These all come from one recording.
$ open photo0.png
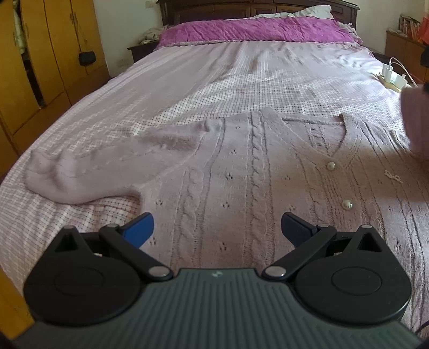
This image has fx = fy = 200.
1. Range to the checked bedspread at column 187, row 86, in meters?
0.560 m
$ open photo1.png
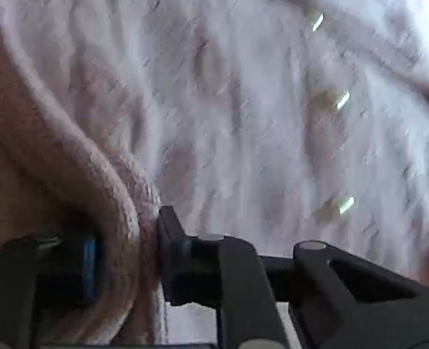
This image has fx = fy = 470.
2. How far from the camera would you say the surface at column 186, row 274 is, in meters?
0.104 m
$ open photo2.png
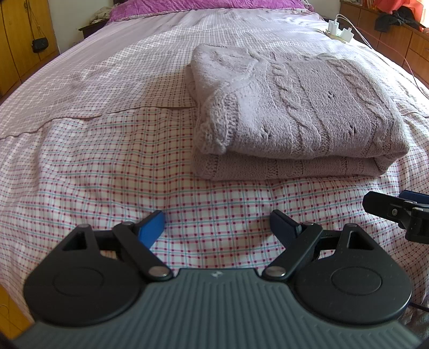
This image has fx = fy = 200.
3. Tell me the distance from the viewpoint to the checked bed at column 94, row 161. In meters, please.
0.161 m
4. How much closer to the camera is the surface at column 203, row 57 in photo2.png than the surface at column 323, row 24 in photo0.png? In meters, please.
1.085 m
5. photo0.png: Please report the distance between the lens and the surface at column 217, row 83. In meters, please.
0.501 m
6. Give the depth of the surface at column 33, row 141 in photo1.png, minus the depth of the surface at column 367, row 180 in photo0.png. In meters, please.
-0.093 m
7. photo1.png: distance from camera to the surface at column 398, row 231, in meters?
0.317 m
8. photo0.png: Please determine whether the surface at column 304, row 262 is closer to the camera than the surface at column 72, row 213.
yep
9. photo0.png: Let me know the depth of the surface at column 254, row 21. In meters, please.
1.275 m
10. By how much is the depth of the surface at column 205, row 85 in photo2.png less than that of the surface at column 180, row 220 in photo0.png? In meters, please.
0.066 m
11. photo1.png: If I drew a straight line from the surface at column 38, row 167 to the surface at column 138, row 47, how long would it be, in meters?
0.083 m
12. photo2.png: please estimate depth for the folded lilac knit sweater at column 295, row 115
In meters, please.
0.133 m
